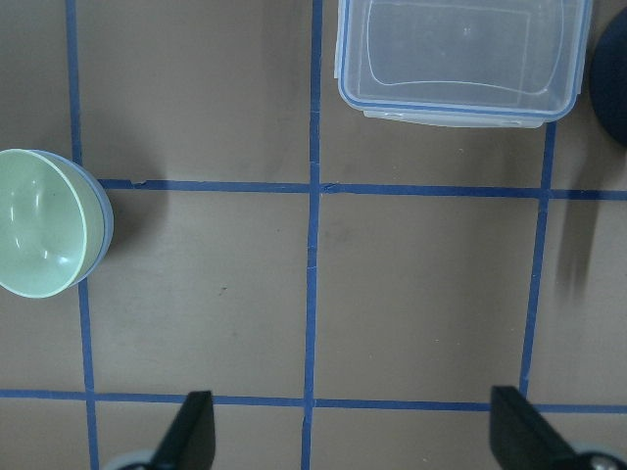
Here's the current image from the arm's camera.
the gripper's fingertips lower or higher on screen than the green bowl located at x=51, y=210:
lower
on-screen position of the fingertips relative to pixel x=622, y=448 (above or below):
above
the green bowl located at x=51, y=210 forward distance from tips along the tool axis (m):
0.313
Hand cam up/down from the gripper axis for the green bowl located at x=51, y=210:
up
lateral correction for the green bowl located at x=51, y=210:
left
